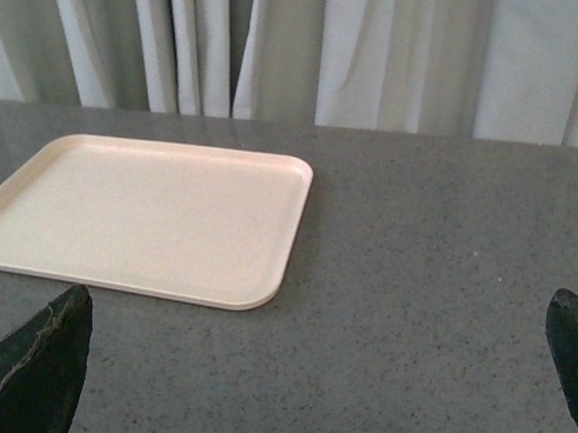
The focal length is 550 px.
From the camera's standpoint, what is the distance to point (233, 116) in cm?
71.3

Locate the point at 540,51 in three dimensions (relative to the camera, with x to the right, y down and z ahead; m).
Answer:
(0.262, -0.172, 0.568)

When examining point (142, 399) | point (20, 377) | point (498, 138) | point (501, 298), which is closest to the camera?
point (20, 377)

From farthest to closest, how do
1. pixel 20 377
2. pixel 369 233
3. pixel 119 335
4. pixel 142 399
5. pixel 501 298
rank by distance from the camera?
pixel 369 233
pixel 501 298
pixel 119 335
pixel 142 399
pixel 20 377

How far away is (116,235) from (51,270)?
0.069m

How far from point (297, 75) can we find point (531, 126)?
0.281 meters

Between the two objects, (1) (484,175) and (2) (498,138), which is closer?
(1) (484,175)

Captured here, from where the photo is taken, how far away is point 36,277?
0.460m

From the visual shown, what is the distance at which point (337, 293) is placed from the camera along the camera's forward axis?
17.67 inches

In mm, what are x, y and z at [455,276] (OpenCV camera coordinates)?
(139, 50, 465)

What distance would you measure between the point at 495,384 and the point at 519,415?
0.084 ft

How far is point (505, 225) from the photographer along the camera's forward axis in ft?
1.722

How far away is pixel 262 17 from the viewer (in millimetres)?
606

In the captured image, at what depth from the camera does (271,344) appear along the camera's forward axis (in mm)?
405

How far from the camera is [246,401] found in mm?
365

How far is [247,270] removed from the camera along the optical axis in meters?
0.469

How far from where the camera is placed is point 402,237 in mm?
507

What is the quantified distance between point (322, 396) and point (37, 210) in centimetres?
34.2

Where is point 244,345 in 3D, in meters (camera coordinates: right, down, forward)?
(-0.032, 0.093, 0.404)

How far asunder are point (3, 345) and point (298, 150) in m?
0.576

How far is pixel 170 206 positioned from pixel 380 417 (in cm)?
29.2

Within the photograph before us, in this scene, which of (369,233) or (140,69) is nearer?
(369,233)

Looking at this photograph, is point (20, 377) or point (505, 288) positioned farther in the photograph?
point (505, 288)
